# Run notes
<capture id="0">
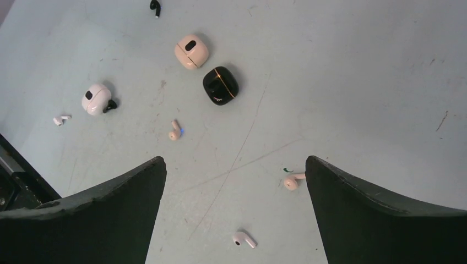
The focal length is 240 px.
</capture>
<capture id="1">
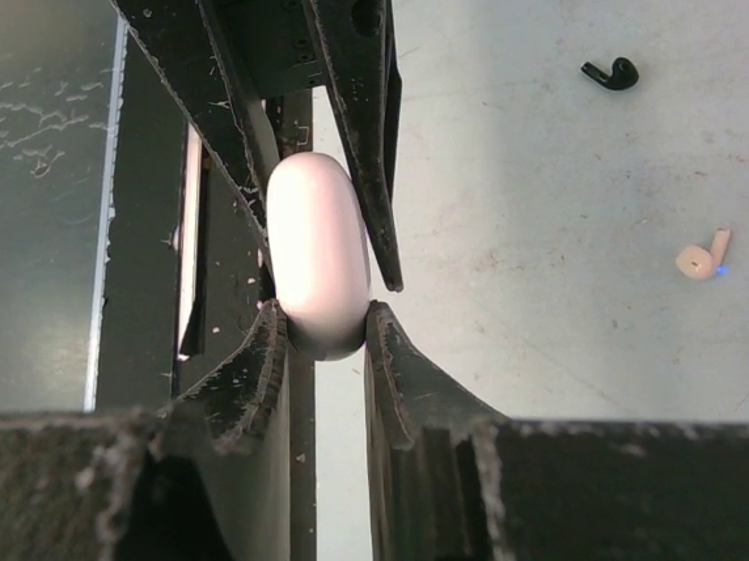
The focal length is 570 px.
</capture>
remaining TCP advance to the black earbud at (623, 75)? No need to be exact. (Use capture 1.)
Roughly 19cm.

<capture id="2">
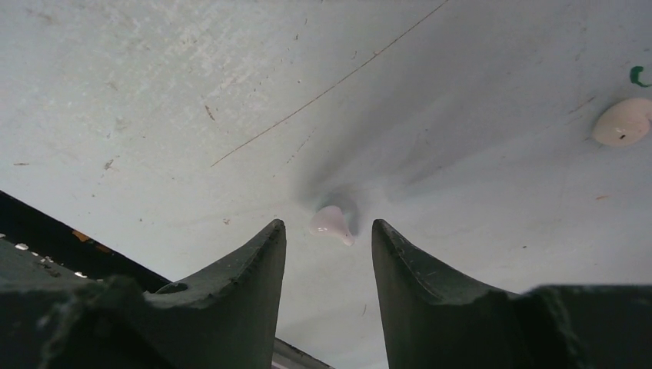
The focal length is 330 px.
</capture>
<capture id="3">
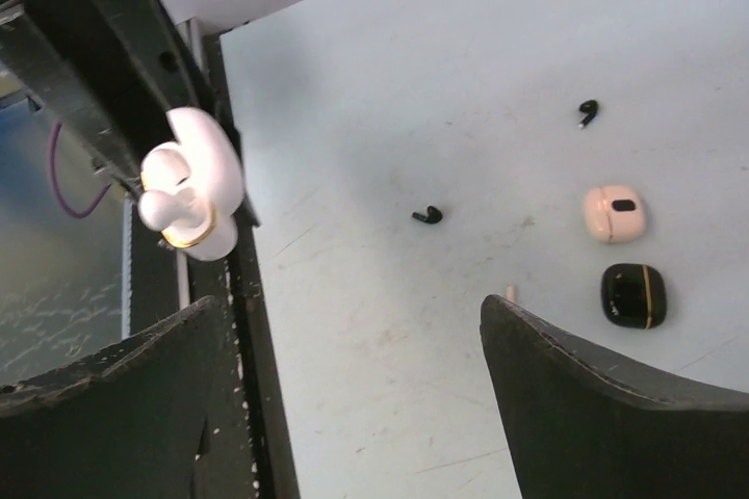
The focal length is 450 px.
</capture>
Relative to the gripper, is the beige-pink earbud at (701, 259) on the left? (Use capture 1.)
No.

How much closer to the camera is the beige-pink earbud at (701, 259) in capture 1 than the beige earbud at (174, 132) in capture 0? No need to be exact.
7cm.

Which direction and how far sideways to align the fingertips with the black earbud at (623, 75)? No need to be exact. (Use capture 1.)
16cm to the right.

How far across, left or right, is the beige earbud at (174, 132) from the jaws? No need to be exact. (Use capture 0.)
9cm to the left.

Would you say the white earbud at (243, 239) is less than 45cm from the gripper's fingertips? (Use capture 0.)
Yes.

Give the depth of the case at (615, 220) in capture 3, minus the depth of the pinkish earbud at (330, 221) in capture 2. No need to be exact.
22cm.

